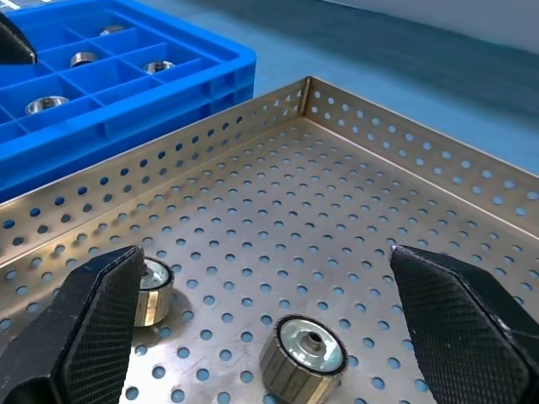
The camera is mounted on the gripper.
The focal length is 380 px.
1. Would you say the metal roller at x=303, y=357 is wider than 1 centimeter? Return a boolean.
True
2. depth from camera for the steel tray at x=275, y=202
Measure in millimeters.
267 millimeters.
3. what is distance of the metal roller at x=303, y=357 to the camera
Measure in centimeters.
16.0 centimeters.
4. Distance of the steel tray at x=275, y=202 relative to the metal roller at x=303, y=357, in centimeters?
12.8 centimeters.
